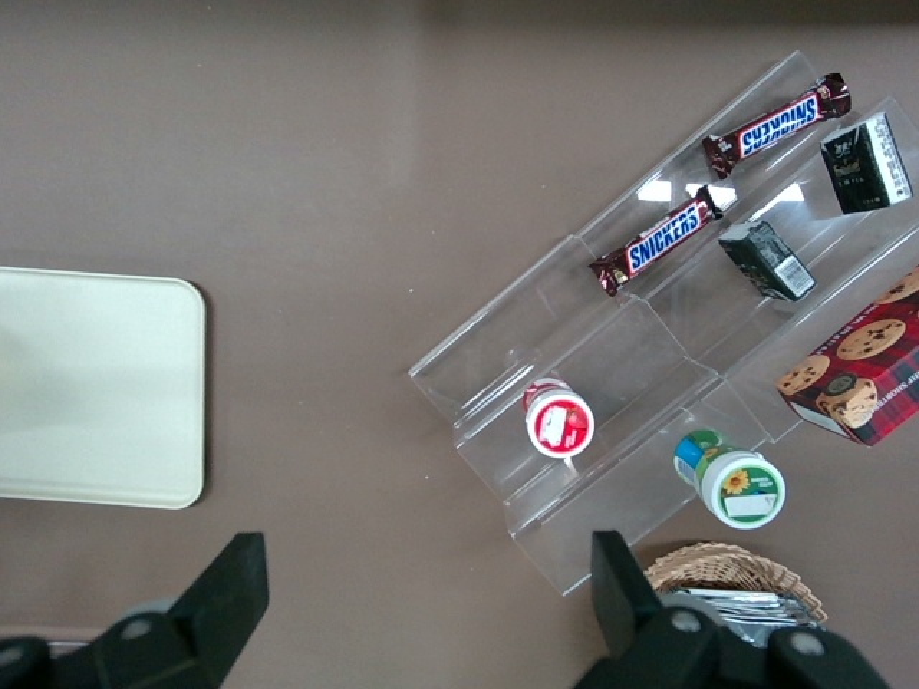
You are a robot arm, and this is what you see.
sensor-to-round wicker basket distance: 59.1 cm.
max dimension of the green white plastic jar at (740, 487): 7.8 cm.
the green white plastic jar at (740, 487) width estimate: 4.7 cm.
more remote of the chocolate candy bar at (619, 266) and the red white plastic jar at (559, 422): The chocolate candy bar.
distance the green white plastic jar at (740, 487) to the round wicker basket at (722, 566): 27.0 cm.
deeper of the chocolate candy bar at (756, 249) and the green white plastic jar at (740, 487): The chocolate candy bar.
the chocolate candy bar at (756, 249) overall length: 8.1 cm.
